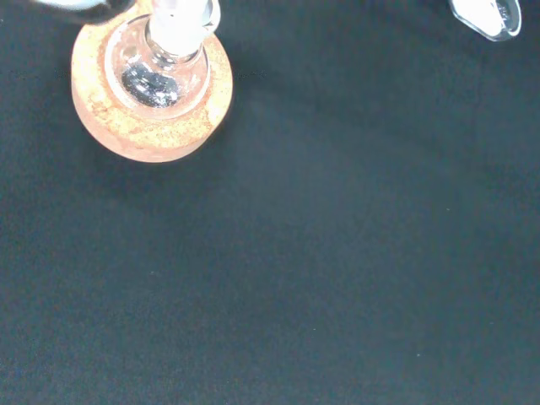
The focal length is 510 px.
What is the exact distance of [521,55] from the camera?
40.0 cm

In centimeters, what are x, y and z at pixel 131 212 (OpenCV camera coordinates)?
(-7.4, 0.5, 27.0)

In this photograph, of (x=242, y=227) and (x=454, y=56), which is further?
(x=454, y=56)

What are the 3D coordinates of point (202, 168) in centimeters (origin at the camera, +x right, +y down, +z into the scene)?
(-3.9, -2.0, 28.9)

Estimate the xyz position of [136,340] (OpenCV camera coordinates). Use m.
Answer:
(-0.068, 0.069, 0.260)

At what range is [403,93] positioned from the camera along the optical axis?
0.351 meters

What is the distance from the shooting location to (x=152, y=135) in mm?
251

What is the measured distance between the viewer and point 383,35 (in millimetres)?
353

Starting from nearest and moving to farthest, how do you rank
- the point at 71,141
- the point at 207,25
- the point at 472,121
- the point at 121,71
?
the point at 207,25, the point at 121,71, the point at 71,141, the point at 472,121

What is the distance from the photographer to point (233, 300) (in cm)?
28.2

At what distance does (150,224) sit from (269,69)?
0.395 ft

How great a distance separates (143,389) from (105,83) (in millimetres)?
150

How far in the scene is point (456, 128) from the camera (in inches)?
14.29

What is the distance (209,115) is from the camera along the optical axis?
0.869 feet

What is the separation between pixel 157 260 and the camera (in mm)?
271

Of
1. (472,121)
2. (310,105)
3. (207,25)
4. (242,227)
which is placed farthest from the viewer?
(472,121)

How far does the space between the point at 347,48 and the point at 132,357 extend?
0.229 metres

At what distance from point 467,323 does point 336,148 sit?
14.3 cm

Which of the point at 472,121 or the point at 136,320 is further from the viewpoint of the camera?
the point at 472,121

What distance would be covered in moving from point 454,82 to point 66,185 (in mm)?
268

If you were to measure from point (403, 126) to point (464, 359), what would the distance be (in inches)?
6.14

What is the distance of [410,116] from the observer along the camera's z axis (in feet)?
1.148
